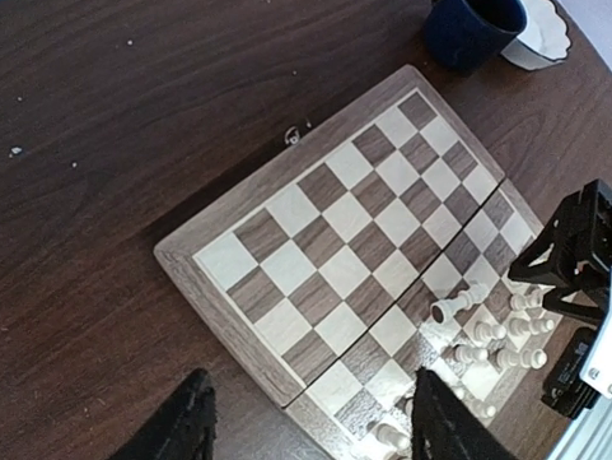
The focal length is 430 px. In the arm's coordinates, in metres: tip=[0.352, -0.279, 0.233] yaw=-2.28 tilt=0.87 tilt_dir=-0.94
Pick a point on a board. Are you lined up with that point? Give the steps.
Board: at (314, 268)
Going straight down, the gripper lands at: (238, 359)
Gap right in the image ≈ 0.052 m
Gap up in the image ≈ 0.067 m
Image right, in the arm's axes = (cos(yaw), sin(yaw)) = (cos(-2.28), sin(-2.28)) = (-0.651, -0.759)
Image up, in the arm's axes = (-sin(yaw), cos(yaw)) = (0.759, -0.651)
Move = gap right × image right + gap up × image up = 0.052 × (-0.651, -0.759) + 0.067 × (0.759, -0.651) = (0.017, -0.083) m
New position = tip + move = (0.352, -0.279) + (0.017, -0.083) = (0.369, -0.362) m
Distance to move = √(0.017² + (-0.083)²) = 0.085 m
Lined up (within 0.02 m)? 0.085 ≥ 0.02, so no
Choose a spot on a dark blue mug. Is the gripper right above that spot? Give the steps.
Dark blue mug: at (475, 17)
Going straight down, the gripper lands at: (238, 359)
Gap right in the image ≈ 0.189 m
Gap up in the image ≈ 0.291 m
Image right, in the arm's axes = (cos(yaw), sin(yaw)) = (cos(-2.28), sin(-2.28)) = (-0.651, -0.759)
Image up, in the arm's axes = (-sin(yaw), cos(yaw)) = (0.759, -0.651)
Move = gap right × image right + gap up × image up = 0.189 × (-0.651, -0.759) + 0.291 × (0.759, -0.651) = (0.098, -0.333) m
New position = tip + move = (0.352, -0.279) + (0.098, -0.333) = (0.450, -0.612) m
Distance to move = √(0.098² + (-0.333)²) = 0.347 m
Lined up (within 0.02 m)? 0.347 ≥ 0.02, so no
